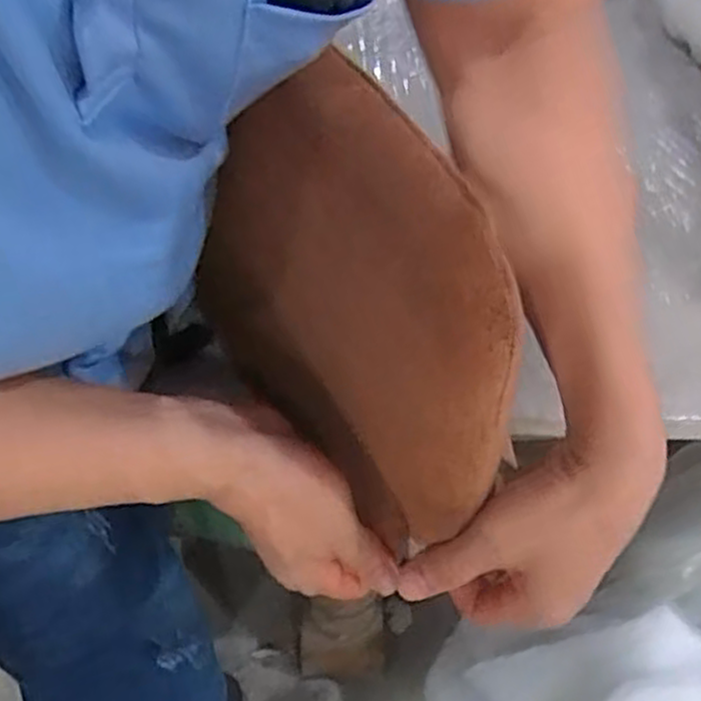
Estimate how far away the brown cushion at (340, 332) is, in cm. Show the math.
Edge pixels: (233, 122), (503, 459)
True span ≈ 25.0 cm
Span in pixels = √((503 - 233)² + (459 - 122)²) = 432 px
Focal length ≈ 760 px
Depth = focal length · true span / span in pixels = 760 · 25.0 / 432 = 44.0 cm
